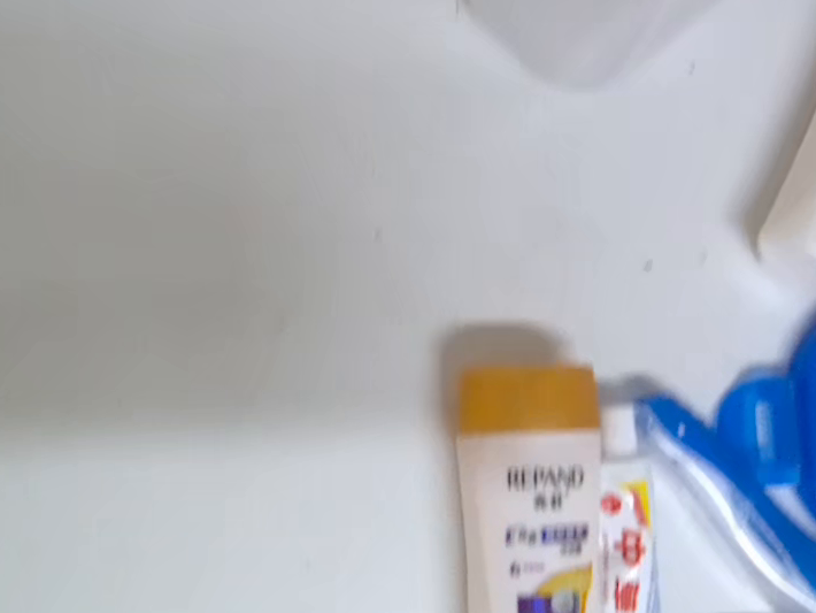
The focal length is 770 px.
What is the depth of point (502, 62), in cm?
23.8
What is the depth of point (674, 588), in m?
0.247
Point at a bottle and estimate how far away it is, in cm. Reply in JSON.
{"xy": [528, 590], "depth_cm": 21.8}
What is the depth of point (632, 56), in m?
0.249
